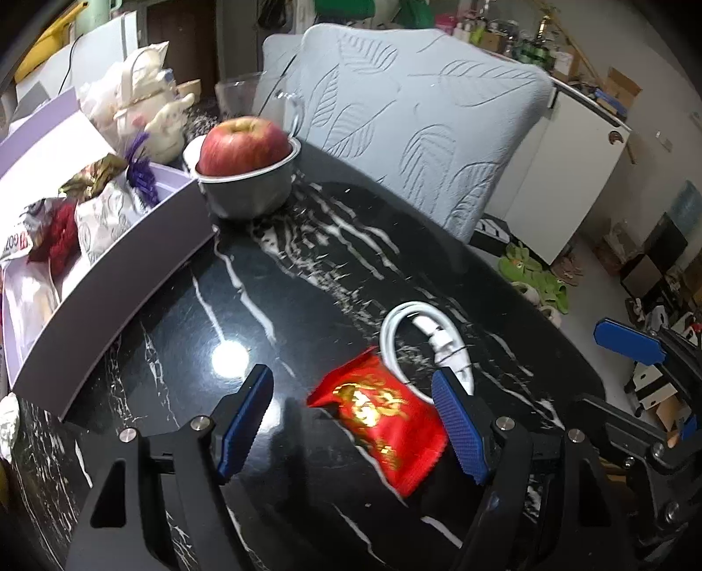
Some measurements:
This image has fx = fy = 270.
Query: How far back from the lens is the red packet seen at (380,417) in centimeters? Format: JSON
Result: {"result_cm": 11.1}
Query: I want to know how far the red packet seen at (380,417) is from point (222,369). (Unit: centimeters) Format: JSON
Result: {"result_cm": 9.9}
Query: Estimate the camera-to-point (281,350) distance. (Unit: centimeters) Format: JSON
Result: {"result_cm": 15.9}
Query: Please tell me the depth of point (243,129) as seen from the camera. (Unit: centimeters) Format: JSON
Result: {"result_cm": 17.9}
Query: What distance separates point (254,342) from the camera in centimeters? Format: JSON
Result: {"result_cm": 16.0}
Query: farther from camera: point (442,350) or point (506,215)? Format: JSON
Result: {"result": "point (506,215)"}
